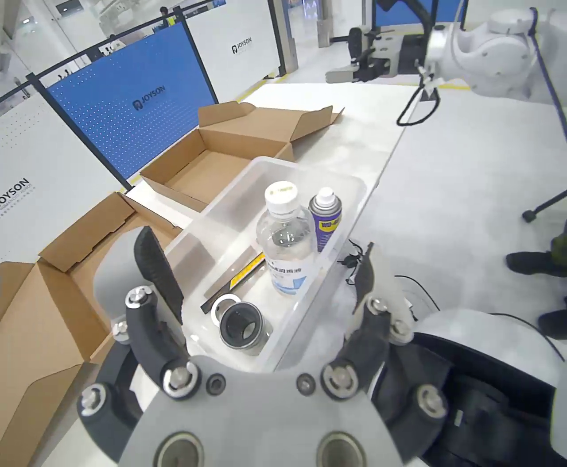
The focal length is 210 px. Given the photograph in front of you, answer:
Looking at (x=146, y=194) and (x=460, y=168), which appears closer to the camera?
(x=146, y=194)

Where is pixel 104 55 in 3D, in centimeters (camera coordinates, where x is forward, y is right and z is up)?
(166.3, -141.3, 155.3)

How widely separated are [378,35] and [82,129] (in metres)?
2.342

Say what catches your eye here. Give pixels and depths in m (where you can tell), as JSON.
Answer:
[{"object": "blue spray can", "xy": [325, 221], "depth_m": 0.278}, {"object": "black-and-yellow bar", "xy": [239, 276], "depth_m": 0.347}, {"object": "white cap", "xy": [282, 199], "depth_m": 0.178}, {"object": "silver ring", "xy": [223, 307]}]

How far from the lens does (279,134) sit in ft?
1.634

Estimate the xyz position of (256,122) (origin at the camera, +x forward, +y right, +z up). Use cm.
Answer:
(60.5, -3.4, 32.7)

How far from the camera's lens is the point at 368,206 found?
1.307 m

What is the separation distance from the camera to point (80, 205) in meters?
1.946

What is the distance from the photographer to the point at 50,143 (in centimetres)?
159.1

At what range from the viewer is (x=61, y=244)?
43.2cm

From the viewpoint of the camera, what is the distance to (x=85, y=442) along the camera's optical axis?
0.252 m

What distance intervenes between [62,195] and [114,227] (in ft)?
6.558

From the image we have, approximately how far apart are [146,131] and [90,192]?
2.725 feet

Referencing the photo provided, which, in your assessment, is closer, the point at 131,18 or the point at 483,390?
the point at 483,390

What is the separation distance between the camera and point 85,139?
1.769 m

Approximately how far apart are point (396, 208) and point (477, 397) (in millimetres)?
976

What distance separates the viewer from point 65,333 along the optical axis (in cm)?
28.6

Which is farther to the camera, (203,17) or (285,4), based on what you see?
(285,4)
